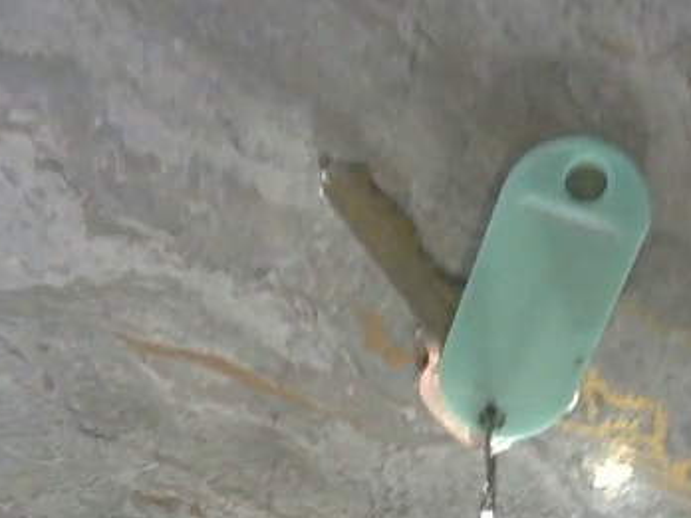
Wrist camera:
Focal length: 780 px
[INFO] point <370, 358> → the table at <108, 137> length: 5.2 cm
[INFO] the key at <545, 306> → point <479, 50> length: 3.8 cm
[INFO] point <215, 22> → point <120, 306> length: 4.8 cm
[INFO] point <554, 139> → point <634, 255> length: 2.1 cm
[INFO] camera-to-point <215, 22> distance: 11.2 cm
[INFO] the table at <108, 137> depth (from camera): 12.1 cm
